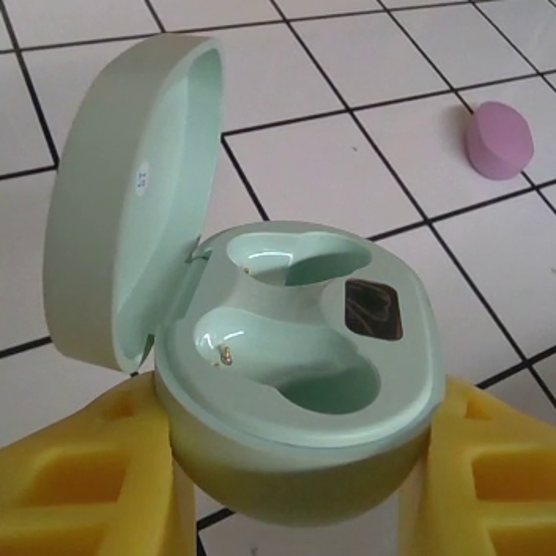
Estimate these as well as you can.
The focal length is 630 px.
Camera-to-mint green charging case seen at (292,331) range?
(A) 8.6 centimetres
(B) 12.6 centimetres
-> (A)
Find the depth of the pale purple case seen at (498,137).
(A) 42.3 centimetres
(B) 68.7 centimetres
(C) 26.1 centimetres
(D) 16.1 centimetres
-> (A)
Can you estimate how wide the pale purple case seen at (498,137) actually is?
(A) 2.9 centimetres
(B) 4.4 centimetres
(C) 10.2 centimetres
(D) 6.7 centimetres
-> (B)
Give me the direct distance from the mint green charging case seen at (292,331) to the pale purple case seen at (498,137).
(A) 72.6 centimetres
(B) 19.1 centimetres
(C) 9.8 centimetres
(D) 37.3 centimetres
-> (D)
